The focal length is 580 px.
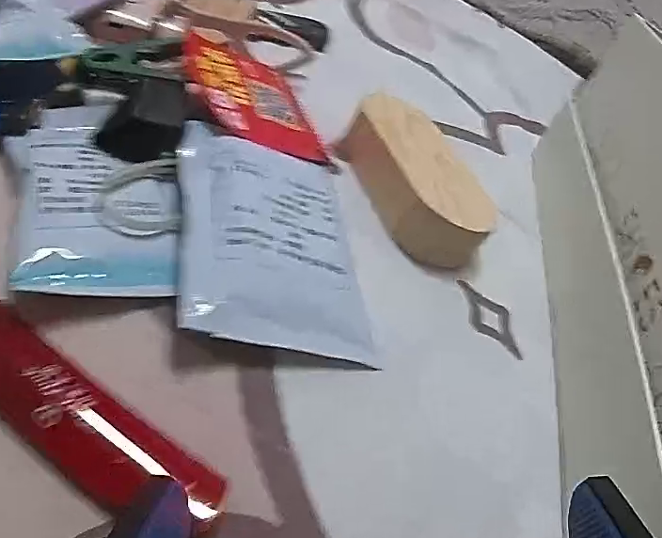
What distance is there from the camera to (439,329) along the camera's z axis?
0.682ft

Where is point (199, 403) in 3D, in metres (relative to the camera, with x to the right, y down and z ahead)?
(-0.035, 0.035, 0.149)

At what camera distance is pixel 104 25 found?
232mm

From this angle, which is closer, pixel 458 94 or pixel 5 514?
pixel 5 514

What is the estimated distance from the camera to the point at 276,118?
23.8cm

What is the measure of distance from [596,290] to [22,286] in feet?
0.674

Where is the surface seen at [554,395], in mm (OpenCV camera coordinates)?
(88, 49, 214)

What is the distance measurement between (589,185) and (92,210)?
218 millimetres

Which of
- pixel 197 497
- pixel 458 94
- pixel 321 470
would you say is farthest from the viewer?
pixel 458 94

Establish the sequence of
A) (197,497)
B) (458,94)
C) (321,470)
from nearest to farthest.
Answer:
(197,497) → (321,470) → (458,94)

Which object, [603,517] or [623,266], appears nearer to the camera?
[603,517]

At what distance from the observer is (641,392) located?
0.535ft

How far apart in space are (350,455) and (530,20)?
0.618 m

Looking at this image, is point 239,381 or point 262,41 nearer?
point 239,381

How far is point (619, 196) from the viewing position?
9.28 inches

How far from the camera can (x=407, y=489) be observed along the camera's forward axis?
0.512 feet

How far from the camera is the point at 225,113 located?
0.709 ft

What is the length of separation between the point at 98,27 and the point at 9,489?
197mm

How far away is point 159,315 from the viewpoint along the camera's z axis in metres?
0.163

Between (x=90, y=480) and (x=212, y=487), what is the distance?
2.9cm

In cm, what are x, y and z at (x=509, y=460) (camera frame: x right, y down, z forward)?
(5.9, 6.4, 18.0)

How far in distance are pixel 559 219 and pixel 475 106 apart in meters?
0.122

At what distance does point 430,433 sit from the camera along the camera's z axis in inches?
6.86
